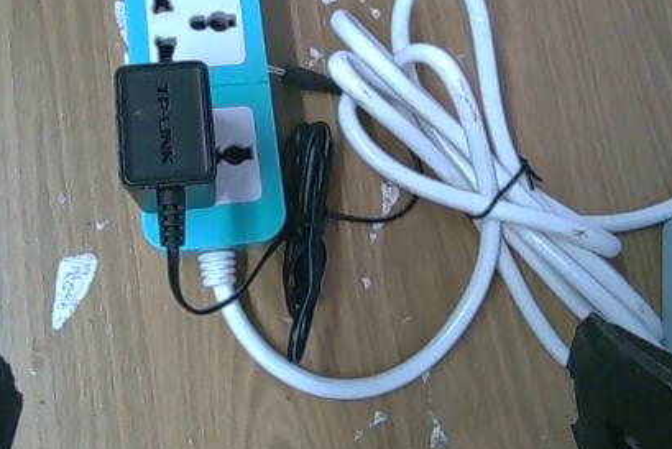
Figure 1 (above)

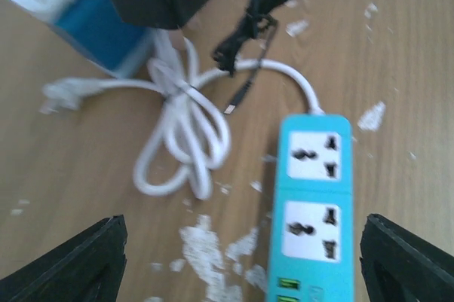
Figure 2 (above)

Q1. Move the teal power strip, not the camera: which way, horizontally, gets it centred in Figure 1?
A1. right

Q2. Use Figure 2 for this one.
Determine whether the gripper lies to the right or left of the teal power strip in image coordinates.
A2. left

